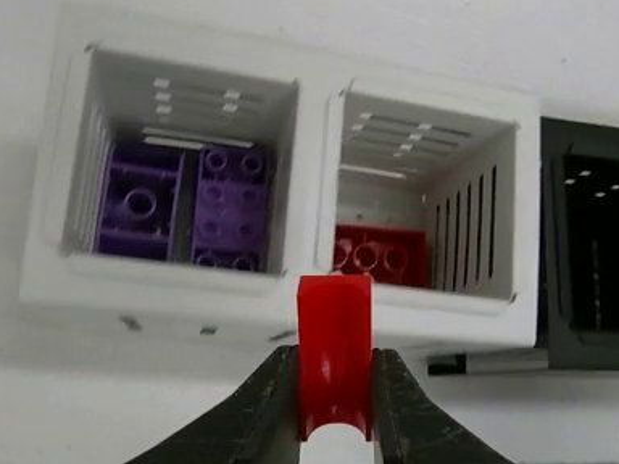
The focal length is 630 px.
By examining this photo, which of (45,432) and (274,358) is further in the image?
(45,432)

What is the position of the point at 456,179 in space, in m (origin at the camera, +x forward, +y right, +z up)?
(0.314, 0.074, 0.026)

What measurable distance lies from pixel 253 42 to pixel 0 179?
17.7 centimetres

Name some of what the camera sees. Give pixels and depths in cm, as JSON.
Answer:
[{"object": "red brick", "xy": [379, 253], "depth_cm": 33.4}, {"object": "red lego", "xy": [334, 350], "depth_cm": 13.5}, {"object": "containers", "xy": [318, 115], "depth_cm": 24.3}]

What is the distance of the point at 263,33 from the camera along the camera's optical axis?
392mm

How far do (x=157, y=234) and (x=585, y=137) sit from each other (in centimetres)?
19.2

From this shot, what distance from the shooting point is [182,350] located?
339 millimetres

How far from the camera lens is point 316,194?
23.5cm

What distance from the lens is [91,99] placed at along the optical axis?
241 mm

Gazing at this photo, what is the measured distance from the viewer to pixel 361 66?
0.251 m

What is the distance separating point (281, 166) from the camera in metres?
0.272

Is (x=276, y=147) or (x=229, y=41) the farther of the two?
(x=276, y=147)

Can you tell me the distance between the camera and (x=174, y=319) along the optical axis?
0.759 ft

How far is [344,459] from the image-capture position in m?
0.341

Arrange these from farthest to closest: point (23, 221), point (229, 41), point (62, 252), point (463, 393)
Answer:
1. point (463, 393)
2. point (23, 221)
3. point (229, 41)
4. point (62, 252)

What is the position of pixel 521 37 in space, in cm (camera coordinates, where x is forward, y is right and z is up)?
(42.9, 14.4, 13.1)

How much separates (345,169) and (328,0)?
0.436 feet

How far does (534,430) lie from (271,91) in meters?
0.257
